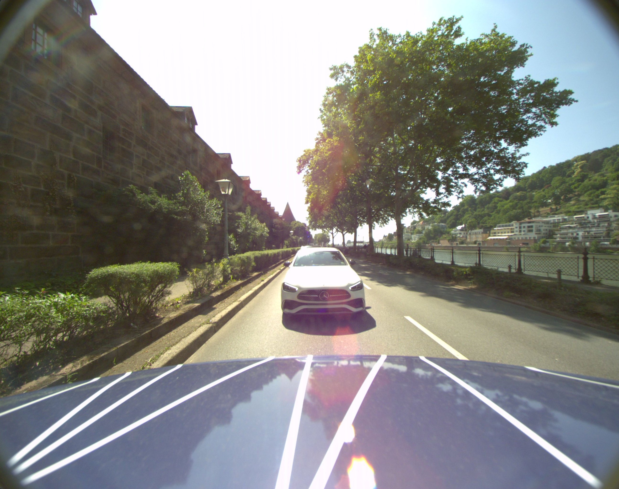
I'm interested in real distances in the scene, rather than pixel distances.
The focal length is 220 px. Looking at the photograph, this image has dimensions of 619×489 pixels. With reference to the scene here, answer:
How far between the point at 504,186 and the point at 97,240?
24.9 metres

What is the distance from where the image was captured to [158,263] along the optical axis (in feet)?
29.6

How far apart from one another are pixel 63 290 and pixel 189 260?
5646 mm

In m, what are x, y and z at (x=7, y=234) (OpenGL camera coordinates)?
(-7.77, 0.32, -5.56)

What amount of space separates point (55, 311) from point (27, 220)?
19.7 feet

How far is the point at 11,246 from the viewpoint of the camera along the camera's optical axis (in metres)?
5.64

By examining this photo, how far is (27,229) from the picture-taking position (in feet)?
19.5

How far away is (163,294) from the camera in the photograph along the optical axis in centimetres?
364

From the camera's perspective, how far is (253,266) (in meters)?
9.30

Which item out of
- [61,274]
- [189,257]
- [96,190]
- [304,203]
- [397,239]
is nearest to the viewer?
[61,274]

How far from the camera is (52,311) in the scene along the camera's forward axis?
2.37m

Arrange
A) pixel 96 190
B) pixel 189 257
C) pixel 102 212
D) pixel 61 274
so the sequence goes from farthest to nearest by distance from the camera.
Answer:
pixel 189 257 > pixel 96 190 > pixel 102 212 > pixel 61 274

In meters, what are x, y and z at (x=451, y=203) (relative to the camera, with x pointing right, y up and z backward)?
(16.35, 5.00, -25.23)

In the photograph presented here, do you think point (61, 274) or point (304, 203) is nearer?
point (61, 274)

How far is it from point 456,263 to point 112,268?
19156 mm

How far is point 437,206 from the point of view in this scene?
28.8 metres

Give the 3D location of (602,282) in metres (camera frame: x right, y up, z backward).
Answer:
(10.22, -1.23, -7.61)

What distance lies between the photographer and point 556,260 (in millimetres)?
8940

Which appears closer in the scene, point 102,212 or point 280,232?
point 102,212

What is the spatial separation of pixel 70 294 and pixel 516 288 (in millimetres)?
12379

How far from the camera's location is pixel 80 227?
7275 millimetres

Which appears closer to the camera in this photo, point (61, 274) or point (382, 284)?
point (61, 274)

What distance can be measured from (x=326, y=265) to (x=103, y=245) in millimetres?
7885
